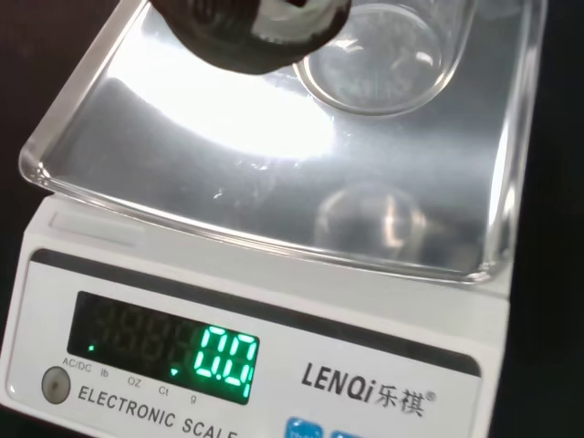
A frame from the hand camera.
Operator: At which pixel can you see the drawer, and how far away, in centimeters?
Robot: Drawer not found.
Operator: Locate a pan and estimate the distance from the camera (centimeters).
Robot: [210, 137], 23.6 cm
